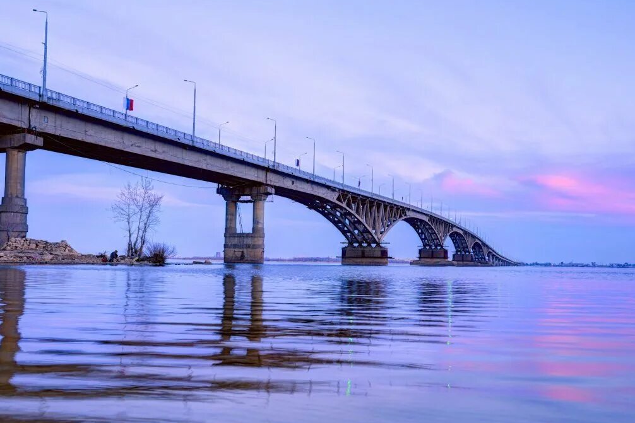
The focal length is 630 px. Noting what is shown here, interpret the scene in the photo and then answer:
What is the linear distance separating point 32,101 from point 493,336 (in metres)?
51.4

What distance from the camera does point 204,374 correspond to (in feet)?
15.6

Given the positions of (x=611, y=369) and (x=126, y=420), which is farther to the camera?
(x=611, y=369)

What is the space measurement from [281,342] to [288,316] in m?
3.67

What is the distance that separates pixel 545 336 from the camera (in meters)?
8.52

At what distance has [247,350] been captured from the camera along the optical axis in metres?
6.22

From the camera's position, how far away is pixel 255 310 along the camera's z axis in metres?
11.8

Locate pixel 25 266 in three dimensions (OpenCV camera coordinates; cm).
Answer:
(-1855, 348, 4060)

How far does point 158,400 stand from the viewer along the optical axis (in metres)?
3.77

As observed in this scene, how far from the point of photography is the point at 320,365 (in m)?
5.40

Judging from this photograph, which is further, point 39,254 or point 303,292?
point 39,254

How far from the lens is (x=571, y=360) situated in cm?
617

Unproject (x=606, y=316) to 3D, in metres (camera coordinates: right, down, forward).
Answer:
(5.83, 2.13, 12.62)

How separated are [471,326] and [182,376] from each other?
6.10m

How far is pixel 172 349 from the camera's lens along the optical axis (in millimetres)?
6133

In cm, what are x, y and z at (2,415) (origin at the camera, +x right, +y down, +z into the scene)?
(-163, 105, 332)

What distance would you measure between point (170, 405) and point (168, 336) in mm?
3772

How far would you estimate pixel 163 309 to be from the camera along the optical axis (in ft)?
38.0

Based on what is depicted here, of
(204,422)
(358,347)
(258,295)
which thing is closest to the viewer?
(204,422)

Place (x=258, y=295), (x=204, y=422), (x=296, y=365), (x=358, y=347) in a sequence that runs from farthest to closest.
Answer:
(x=258, y=295), (x=358, y=347), (x=296, y=365), (x=204, y=422)

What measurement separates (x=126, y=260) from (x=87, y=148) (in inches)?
474

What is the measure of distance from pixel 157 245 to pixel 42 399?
216 feet

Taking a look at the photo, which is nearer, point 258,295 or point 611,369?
point 611,369
